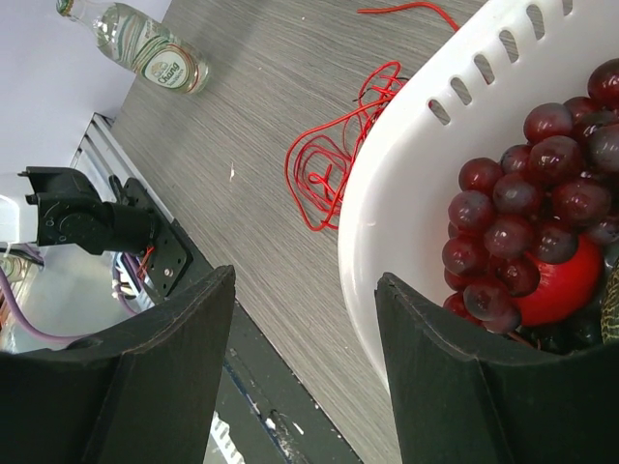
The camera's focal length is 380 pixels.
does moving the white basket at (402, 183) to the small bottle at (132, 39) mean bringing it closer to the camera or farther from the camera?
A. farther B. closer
A
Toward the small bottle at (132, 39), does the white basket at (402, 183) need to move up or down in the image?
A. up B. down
A
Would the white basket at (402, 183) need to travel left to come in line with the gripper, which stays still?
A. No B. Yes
B
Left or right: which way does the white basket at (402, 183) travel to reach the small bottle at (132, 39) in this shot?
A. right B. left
B
